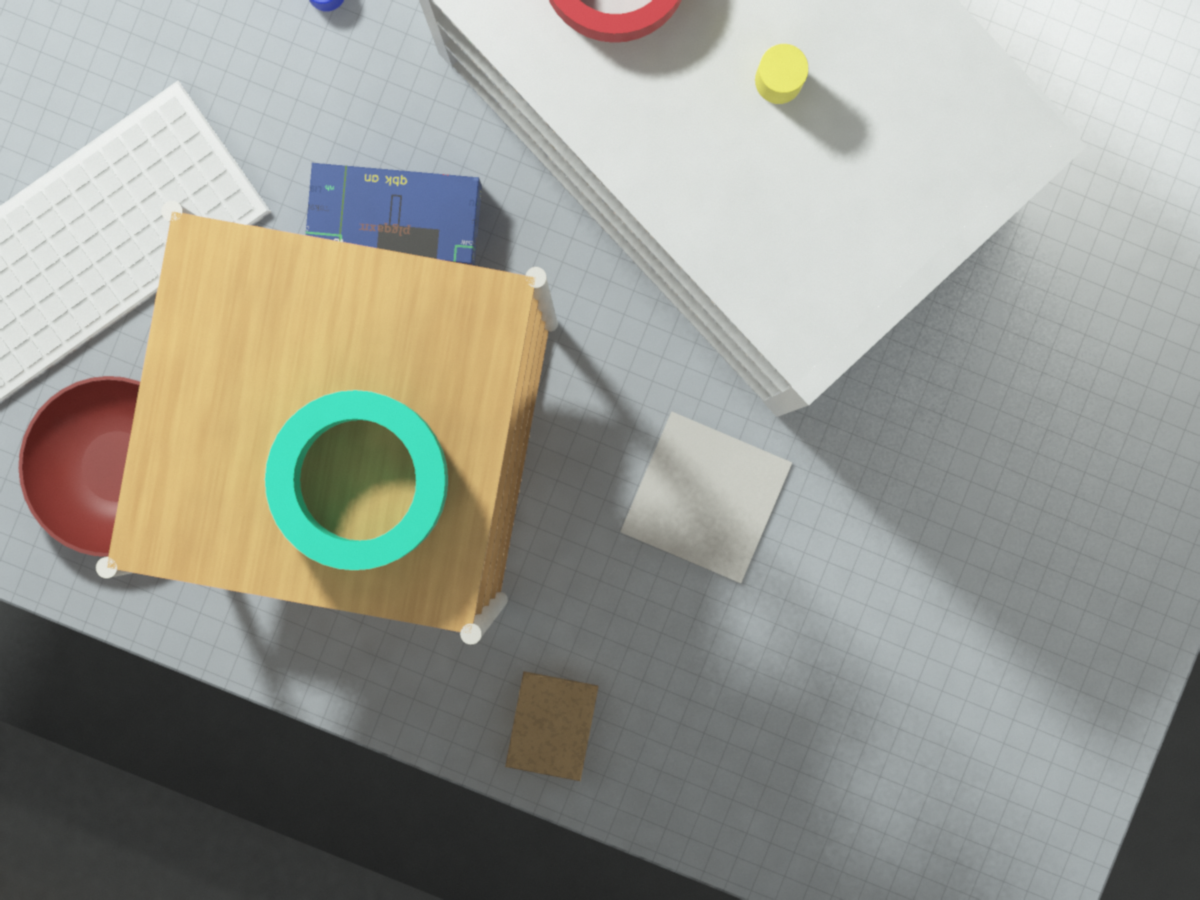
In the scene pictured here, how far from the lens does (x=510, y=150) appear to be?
2707mm

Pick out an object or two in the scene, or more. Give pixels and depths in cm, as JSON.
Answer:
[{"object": "box", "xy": [396, 210], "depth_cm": 263.7}]

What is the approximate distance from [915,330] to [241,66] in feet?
1.939

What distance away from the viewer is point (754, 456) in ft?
8.856

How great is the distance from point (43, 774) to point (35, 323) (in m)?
0.811

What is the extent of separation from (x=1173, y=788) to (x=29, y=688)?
1.254 meters

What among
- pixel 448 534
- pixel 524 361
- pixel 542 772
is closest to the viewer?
pixel 448 534

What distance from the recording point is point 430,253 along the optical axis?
2636 millimetres

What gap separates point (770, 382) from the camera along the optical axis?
100.62 inches

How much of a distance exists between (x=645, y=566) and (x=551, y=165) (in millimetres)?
335

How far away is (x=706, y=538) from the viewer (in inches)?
106.25

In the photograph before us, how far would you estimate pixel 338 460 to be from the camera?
6.868ft

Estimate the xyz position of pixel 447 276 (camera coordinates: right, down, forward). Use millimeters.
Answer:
(-96, -110, 2095)

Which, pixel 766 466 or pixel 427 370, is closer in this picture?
pixel 427 370

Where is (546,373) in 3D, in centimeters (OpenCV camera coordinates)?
(-4.4, -6.2, 270.5)

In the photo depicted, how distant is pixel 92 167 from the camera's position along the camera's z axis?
268.9 cm

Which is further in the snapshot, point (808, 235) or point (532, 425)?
point (532, 425)

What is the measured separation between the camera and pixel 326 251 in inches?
82.47
